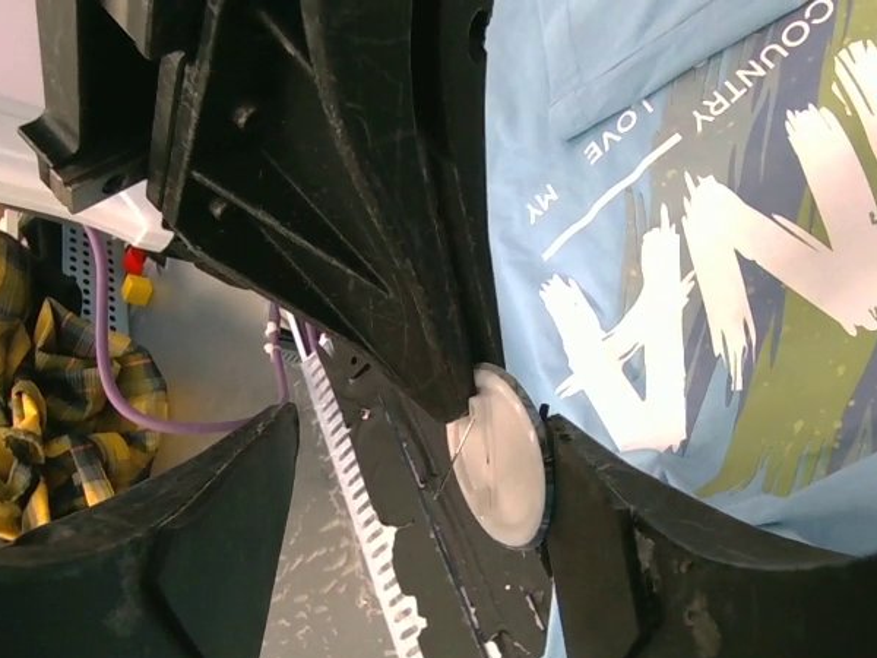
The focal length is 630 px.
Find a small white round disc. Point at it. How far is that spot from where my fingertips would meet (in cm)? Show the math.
Where the fingertips would meet: at (412, 424), depth ≈ 14.9 cm
Small white round disc: at (502, 468), depth ≈ 14.0 cm
Ahead = object depth − fingertip depth = 14.0 − 14.9 = -0.9 cm
Right of the fingertips ≈ 2.0 cm
Down from the fingertips ≈ 0.9 cm
Straight-line distance = √(ahead² + right² + down²) = √((-0.9)² + 2.0² + 0.9²) = 2.4 cm
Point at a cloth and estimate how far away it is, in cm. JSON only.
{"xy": [32, 449], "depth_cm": 61.1}
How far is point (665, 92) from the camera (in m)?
0.33
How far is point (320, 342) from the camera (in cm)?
51.0
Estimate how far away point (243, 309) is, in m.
0.61
